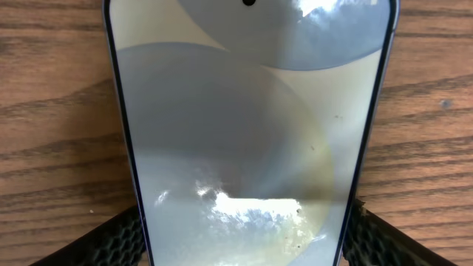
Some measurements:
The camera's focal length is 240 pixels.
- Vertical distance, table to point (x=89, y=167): 0in
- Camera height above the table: 3in
